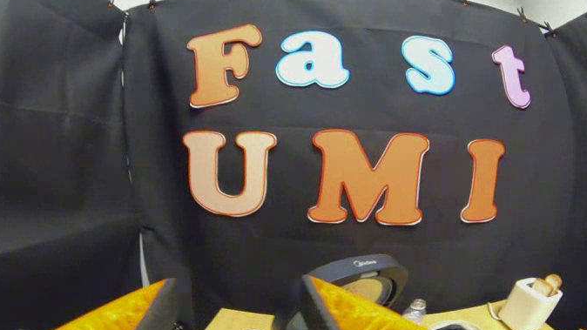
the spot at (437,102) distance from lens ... 32 in
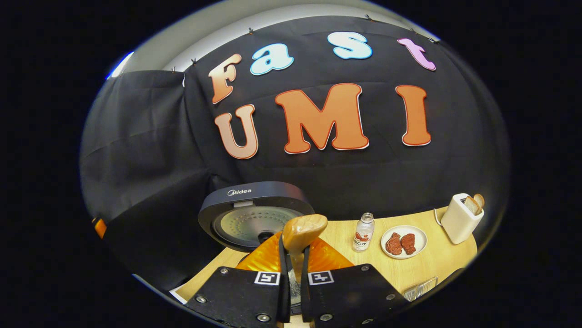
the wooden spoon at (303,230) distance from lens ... 4 in
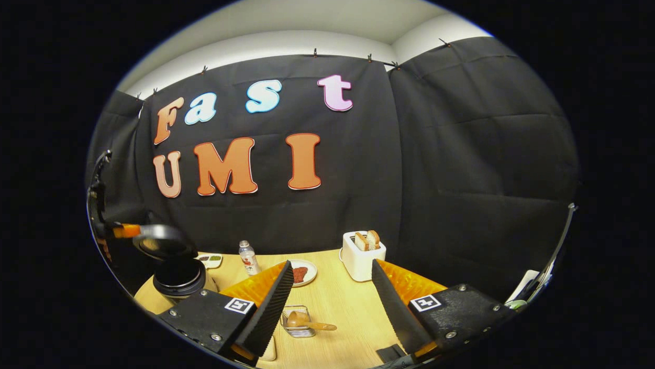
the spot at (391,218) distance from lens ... 38 in
